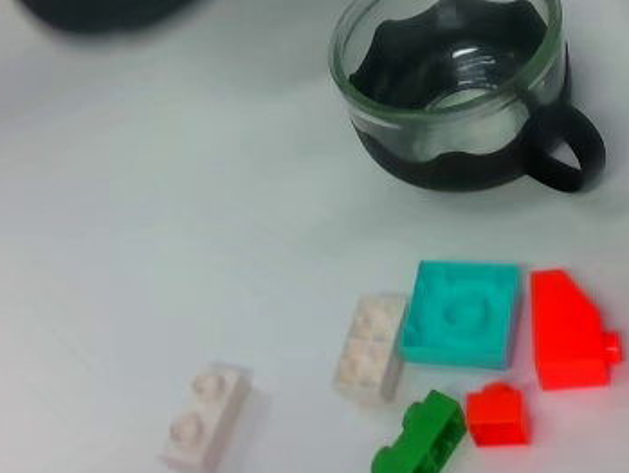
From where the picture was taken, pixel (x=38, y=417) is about 14 inches away.
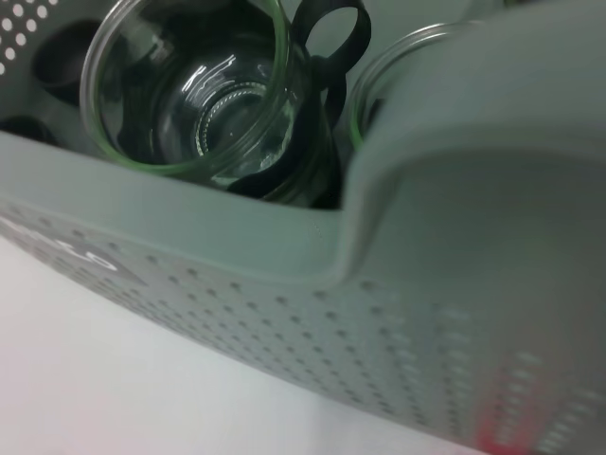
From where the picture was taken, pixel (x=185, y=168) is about 7 inches away.
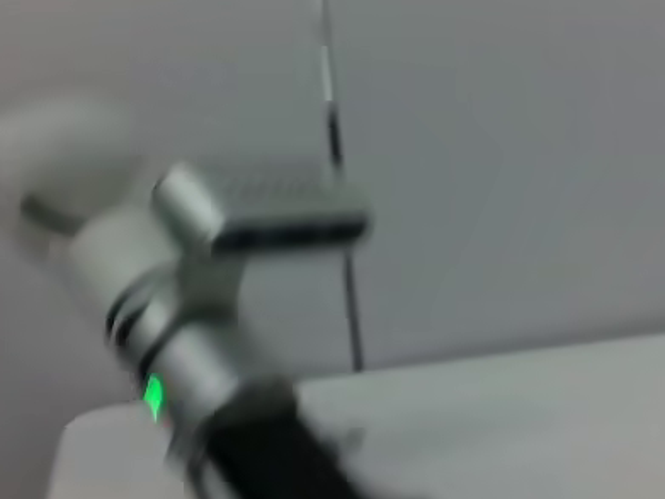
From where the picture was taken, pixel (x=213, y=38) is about 27 inches away.
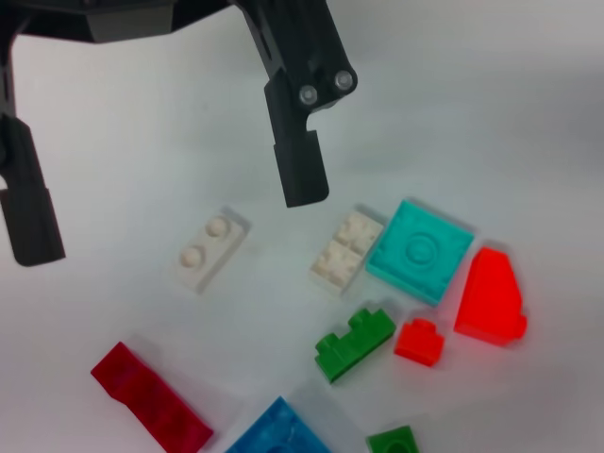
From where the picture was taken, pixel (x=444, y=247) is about 9 inches away.
